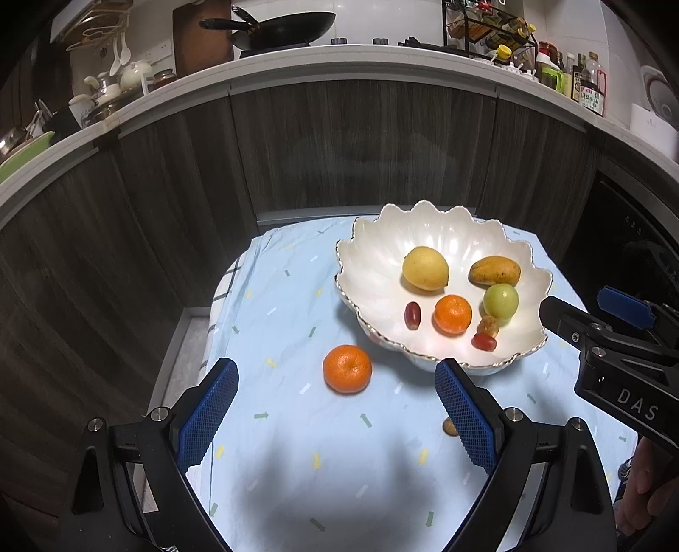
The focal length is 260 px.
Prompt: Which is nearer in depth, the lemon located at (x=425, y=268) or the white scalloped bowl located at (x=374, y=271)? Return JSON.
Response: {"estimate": "lemon"}

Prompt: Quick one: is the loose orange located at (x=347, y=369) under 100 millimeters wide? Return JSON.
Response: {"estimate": true}

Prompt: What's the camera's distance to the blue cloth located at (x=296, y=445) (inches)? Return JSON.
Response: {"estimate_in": 8.2}

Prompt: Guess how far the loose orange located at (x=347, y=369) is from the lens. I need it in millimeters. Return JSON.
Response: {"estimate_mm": 233}

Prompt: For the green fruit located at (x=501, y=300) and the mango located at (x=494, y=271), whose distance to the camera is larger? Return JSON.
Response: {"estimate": "mango"}

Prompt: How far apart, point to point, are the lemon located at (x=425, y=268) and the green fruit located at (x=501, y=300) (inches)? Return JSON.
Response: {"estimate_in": 4.1}

